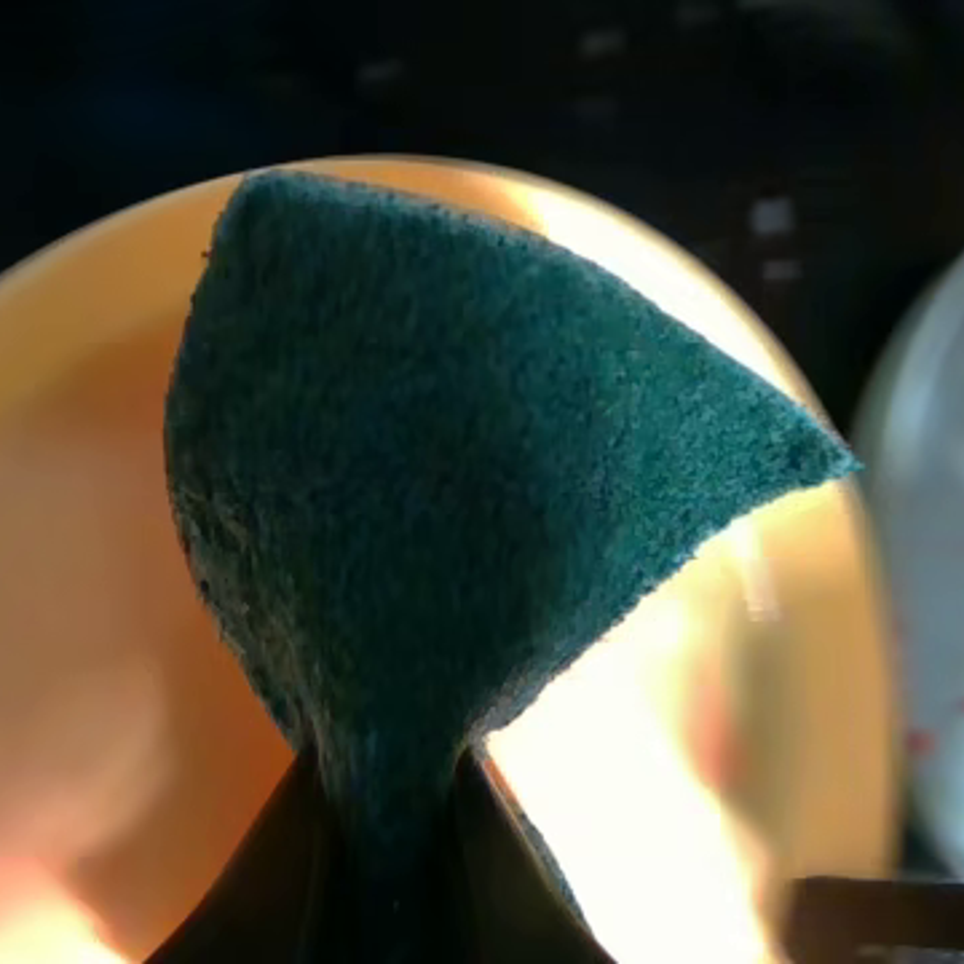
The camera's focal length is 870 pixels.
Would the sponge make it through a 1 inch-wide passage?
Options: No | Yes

No

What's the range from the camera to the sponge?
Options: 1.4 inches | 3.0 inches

3.0 inches

